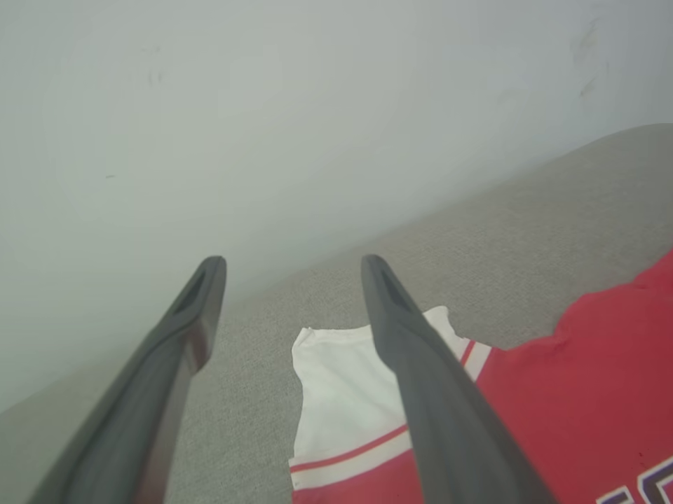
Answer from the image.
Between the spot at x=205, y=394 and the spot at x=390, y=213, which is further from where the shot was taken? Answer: the spot at x=390, y=213
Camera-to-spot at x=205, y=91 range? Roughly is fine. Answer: about 42cm
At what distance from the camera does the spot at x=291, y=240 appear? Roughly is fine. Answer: about 56cm
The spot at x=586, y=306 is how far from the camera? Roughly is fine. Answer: about 27cm
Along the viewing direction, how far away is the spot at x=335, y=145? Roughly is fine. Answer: about 52cm
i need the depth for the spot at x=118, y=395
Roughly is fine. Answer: about 6cm
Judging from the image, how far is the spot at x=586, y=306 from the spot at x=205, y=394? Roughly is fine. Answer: about 32cm
